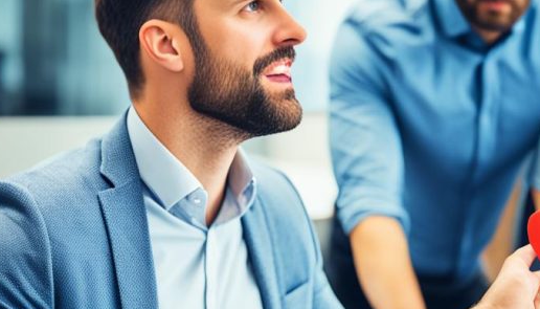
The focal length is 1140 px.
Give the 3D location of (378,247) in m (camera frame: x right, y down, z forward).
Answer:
(0.22, 0.19, 2.31)

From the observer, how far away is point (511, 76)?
8.38ft

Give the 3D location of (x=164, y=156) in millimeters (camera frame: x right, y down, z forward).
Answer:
(-142, 3, 1554)

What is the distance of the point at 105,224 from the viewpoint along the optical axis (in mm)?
1455

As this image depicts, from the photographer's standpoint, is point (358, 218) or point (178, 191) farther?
point (358, 218)

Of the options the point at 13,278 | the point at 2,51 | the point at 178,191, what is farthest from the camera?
the point at 2,51

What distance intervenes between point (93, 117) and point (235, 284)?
3.73 meters

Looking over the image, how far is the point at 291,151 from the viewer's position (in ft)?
18.6

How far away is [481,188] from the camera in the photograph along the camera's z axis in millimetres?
2642

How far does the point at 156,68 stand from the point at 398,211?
2.95ft

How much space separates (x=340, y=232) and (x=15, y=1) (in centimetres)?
278

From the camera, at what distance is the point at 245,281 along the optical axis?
1628 millimetres

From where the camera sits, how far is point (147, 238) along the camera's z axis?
4.86 ft

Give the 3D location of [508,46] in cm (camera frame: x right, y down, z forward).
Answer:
(54, -24, 254)

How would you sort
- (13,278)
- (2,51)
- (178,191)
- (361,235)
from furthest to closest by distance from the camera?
(2,51) → (361,235) → (178,191) → (13,278)

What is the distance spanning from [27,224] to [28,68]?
3779 millimetres

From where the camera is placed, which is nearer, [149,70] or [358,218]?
[149,70]

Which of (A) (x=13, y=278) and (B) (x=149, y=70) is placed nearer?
(A) (x=13, y=278)

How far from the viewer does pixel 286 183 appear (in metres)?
1.77

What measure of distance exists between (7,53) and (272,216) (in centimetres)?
351

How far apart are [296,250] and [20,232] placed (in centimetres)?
47

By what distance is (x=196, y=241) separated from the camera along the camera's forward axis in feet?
5.21

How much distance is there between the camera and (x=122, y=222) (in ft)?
4.82
